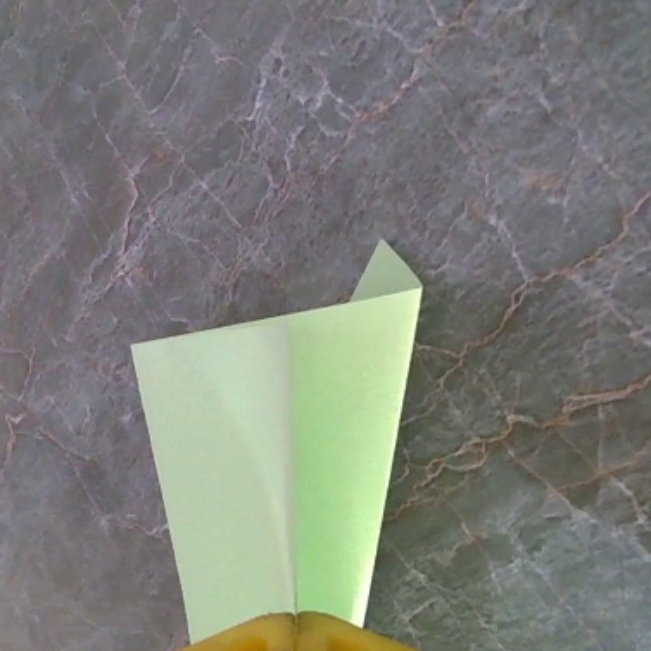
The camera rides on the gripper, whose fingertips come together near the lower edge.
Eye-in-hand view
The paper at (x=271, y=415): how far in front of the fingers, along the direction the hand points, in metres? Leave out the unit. 0.057
